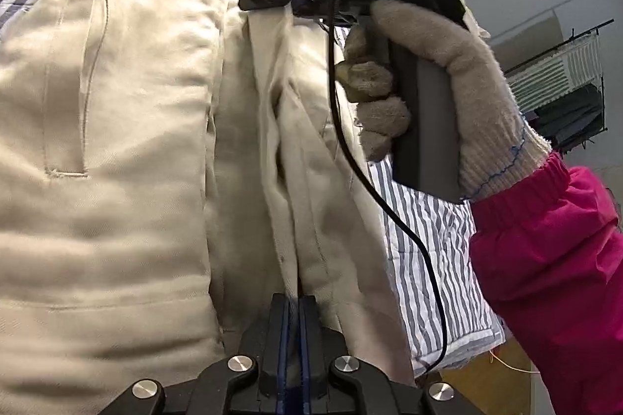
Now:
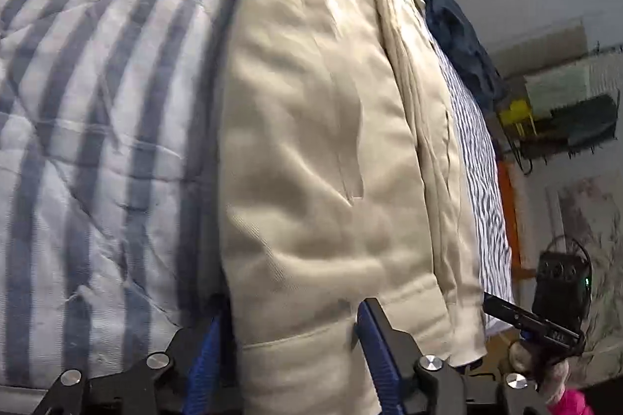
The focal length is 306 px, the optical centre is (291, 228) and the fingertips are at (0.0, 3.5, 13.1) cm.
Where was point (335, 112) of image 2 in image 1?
[43, 86]
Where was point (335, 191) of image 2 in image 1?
[25, 163]
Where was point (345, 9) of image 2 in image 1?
out of view
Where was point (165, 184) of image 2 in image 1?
out of view
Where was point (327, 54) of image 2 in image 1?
[61, 36]
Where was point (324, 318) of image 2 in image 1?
out of view
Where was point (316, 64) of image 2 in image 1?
[39, 48]
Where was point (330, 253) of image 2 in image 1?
out of view
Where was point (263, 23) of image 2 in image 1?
[19, 32]
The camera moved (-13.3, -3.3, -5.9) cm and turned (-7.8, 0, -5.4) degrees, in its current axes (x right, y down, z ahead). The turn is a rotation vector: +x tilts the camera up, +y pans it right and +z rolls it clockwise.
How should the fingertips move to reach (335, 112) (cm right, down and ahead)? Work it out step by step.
In image 1: (43, 86)
Lens distortion: too large to triangulate
Depth ≈ 14.5 cm
Right of the camera ≈ 2.2 cm
Down from the camera ≈ -5.8 cm
From the fingertips = (right, down, depth) - fingertips = (2.2, -5.8, 14.5) - (0.0, 3.5, 13.1) = (2.2, -9.3, 1.4) cm
If I closed now, would that point be between the fingertips? no
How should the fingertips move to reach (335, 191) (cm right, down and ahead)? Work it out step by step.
In image 1: (25, 163)
Lens distortion: too large to triangulate
Depth ≈ 13.5 cm
Right of the camera = (x - centre x) × depth / focal length = (335 - 291) × 13.5 / 306 = 1.9 cm
Down from the camera = (y - centre y) × depth / focal length = (191 - 228) × 13.5 / 306 = -1.6 cm
From the fingertips = (right, down, depth) - fingertips = (1.9, -1.6, 13.5) - (0.0, 3.5, 13.1) = (1.9, -5.1, 0.4) cm
If I closed now, would that point be between the fingertips? no
